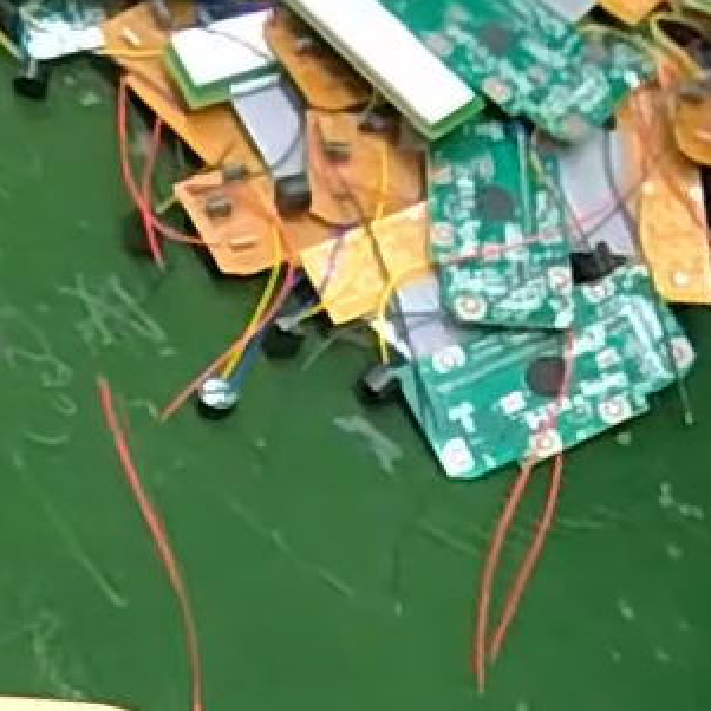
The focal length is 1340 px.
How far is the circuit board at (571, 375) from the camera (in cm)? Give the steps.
Opposite edges: (418, 428), (679, 322)
Real span: about 8.5 cm
Span in the image = sqrt((679 - 418)^2 + (428 - 322)^2) = 282 px
Distance = focal length * real span / span in the image = 1340 * 8.5 / 282 = 40.4 cm
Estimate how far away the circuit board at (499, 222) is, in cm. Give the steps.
Opposite edges: (489, 114), (507, 330)
Real span: about 6.7 cm
Span in the image = sqrt((507 - 489)^2 + (330 - 114)^2) = 217 px
Distance = focal length * real span / span in the image = 1340 * 6.7 / 217 = 41.4 cm
